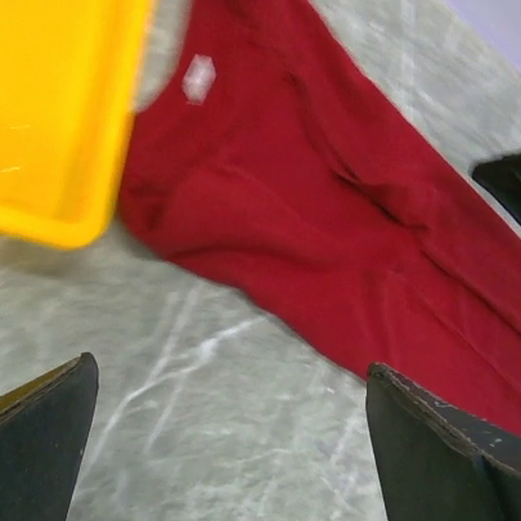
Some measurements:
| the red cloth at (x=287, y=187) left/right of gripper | Right. |
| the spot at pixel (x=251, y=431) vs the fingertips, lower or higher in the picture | Lower. |
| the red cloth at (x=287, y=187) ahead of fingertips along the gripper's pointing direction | 0.25m. |
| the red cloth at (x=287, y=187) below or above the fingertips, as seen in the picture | Above. |
